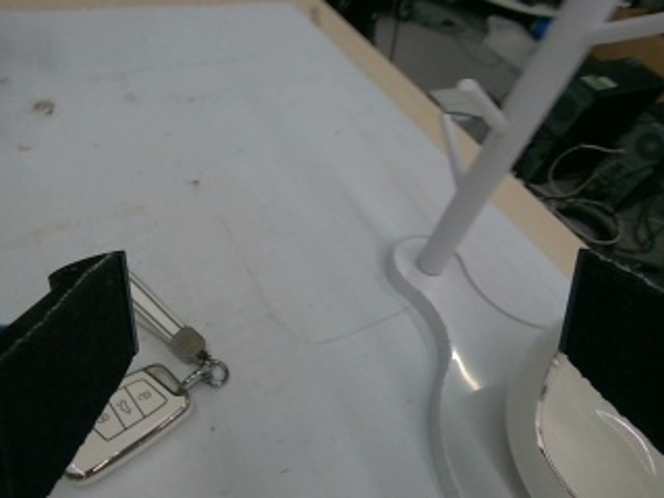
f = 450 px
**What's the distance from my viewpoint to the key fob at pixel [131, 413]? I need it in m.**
0.225 m

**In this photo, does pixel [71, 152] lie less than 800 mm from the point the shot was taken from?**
yes

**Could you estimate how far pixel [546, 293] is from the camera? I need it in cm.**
36.7 cm

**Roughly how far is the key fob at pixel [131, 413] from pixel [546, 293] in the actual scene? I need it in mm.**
310 mm

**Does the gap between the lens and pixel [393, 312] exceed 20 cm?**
yes

